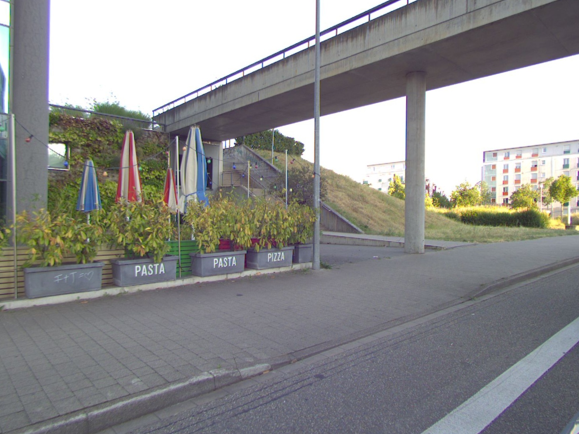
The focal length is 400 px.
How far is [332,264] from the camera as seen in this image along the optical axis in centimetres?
921

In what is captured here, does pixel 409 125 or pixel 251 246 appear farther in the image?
pixel 409 125

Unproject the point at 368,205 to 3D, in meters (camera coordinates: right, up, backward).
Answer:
(4.98, 0.69, -25.12)

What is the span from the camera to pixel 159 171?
69.2 ft

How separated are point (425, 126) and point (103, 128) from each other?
14695 millimetres

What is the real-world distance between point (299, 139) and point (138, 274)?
2615cm

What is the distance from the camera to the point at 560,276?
8868 millimetres

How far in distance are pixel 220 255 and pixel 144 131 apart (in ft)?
50.3

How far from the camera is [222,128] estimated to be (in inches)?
815

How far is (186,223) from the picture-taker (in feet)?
23.8

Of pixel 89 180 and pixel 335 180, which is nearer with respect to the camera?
pixel 89 180

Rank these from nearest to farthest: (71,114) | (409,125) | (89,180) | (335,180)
(409,125)
(89,180)
(71,114)
(335,180)

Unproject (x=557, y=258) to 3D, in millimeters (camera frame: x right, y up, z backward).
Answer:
(7315, -1089, -11039)

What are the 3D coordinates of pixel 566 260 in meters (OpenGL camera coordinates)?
(7.36, -1.11, -10.77)

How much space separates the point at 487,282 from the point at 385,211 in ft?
62.4

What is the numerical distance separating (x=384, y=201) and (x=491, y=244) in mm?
14249

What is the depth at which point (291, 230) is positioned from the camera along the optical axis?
27.7 ft

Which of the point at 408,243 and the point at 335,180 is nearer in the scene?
the point at 408,243

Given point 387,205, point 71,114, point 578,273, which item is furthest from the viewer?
point 387,205

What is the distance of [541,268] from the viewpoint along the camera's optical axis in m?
9.36

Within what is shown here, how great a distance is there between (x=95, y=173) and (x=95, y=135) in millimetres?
3897

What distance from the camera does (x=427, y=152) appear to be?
12681 millimetres

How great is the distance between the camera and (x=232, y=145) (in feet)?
92.9
